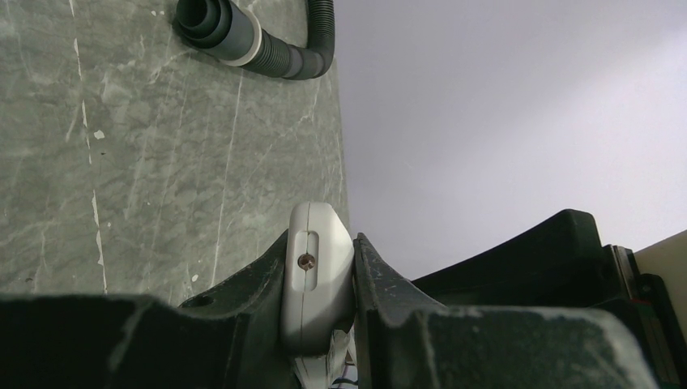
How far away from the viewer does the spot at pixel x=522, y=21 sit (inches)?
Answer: About 28.0 inches.
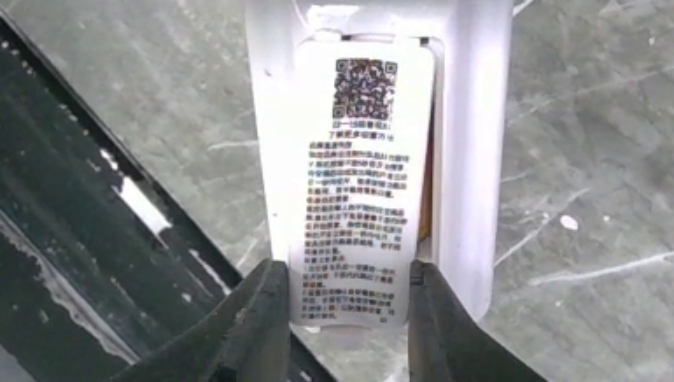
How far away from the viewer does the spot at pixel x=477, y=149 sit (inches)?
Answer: About 5.7 inches.
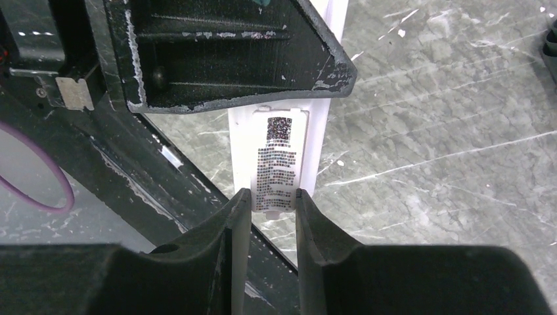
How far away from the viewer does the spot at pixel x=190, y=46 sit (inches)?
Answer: About 3.6 inches.
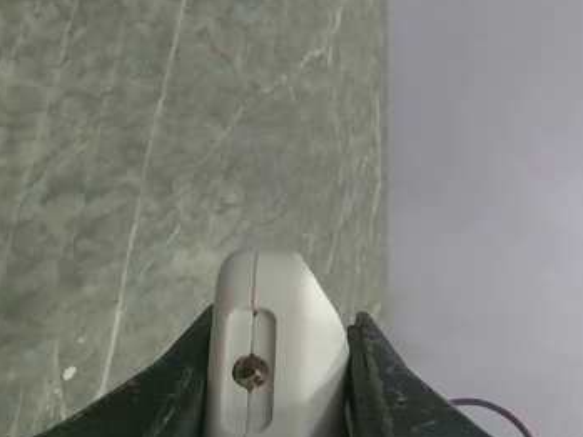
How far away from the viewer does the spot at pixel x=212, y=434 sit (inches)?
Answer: About 3.9 inches.
